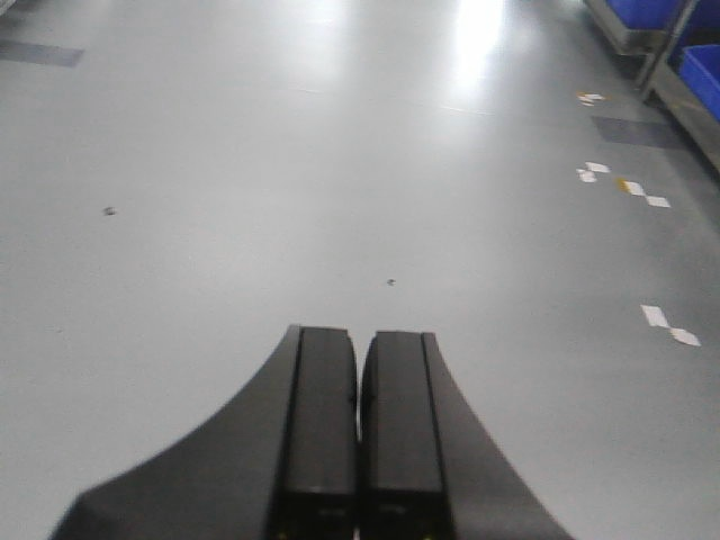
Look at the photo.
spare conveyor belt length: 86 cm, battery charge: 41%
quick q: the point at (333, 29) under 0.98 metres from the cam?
no
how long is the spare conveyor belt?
86 cm
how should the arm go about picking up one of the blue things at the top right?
Drive closer and get a clear view of it first, since it's cut off by the frame edge and nowhere near the jaws.
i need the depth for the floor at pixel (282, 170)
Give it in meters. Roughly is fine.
1.7 metres
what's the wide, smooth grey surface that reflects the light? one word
Floor
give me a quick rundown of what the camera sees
A mostly bare, shiny grey floor with a few dark specks and some small white and yellowish marks on the right. Two black gripper fingers stick up from the bottom edge. Part of a metal frame with something blue is visible in the top right corner.
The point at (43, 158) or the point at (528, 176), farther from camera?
the point at (528, 176)
